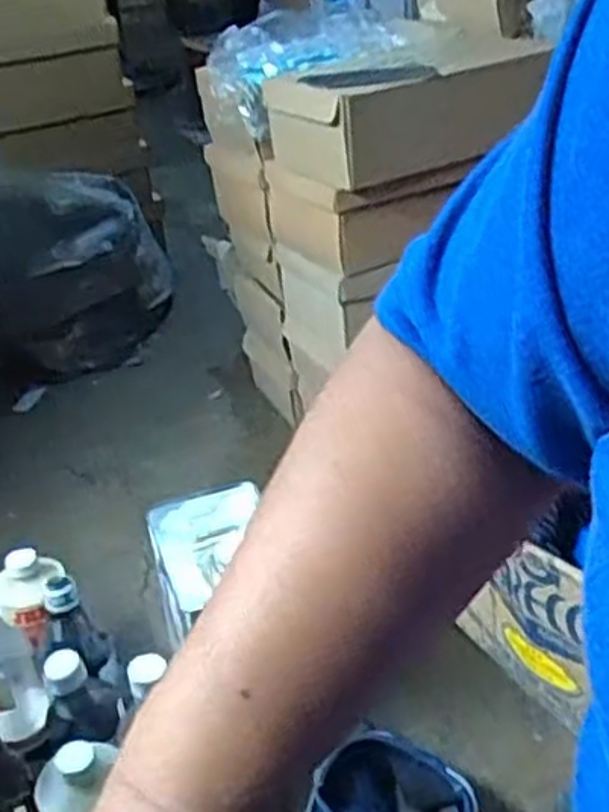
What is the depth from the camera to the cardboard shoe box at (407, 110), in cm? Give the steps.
Opposite edges: (268, 130), (543, 81)
Actual size parallel to the image plane ≈ 32.3 cm
Size in pixels = √((543 - 268)² + (130 - 81)²) = 279 px
Focal length ≈ 950 px
Depth = focal length × actual size / size in pixels = 950 × 32.3 / 279 = 110.0 cm
